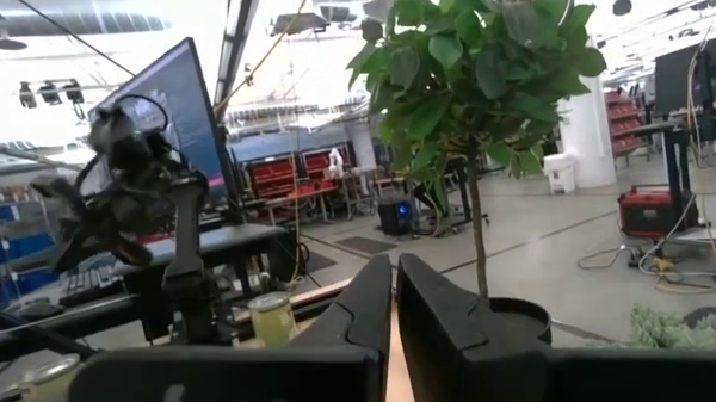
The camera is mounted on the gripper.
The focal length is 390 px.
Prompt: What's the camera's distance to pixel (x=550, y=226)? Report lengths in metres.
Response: 4.10 m

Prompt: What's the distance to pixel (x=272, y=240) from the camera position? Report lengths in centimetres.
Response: 125 cm

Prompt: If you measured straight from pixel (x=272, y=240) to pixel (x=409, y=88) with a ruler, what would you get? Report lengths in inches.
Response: 40 in

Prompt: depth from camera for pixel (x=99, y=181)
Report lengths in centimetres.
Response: 54 cm

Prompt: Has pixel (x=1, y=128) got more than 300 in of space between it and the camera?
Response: no

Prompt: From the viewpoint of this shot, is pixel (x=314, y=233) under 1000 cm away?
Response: yes

